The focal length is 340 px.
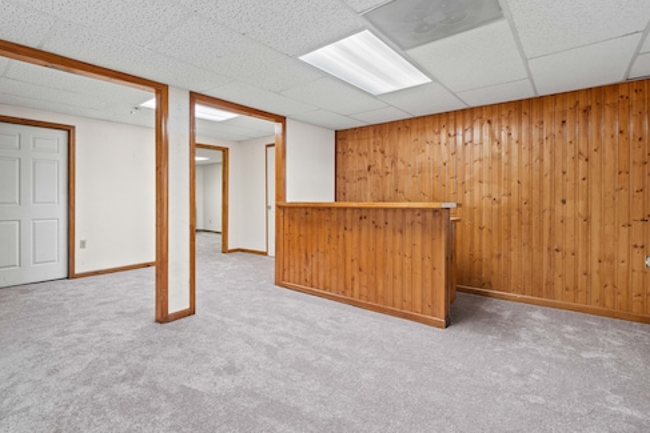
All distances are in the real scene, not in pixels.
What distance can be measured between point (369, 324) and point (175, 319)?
1731 mm

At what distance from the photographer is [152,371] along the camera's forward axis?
2.08 meters

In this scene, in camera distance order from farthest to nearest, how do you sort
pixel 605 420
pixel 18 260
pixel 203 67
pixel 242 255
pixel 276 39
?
1. pixel 242 255
2. pixel 18 260
3. pixel 203 67
4. pixel 276 39
5. pixel 605 420

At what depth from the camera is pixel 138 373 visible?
204 cm

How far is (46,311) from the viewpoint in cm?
300

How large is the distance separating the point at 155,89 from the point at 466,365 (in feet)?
10.7

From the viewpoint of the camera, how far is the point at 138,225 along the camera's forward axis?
197 inches

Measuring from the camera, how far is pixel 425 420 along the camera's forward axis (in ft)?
5.77

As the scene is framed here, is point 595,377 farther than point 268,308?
No

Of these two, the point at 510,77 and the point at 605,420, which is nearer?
the point at 605,420

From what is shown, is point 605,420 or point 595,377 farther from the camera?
point 595,377

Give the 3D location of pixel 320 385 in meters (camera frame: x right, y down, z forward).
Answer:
(-0.04, 0.99, 2.02)

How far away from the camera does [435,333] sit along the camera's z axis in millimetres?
2882

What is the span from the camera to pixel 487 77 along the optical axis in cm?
310

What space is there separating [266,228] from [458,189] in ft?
11.8

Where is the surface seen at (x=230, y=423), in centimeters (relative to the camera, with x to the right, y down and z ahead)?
(-47, 101, 165)

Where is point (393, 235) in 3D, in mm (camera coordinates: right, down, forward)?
(627, 171, 3320)

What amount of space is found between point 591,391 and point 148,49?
3500 millimetres

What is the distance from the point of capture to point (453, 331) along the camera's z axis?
2955 millimetres

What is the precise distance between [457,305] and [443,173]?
1.61 m

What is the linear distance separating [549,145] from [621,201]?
0.79 metres

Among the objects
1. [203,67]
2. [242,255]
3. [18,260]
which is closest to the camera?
[203,67]

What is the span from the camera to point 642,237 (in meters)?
3.35
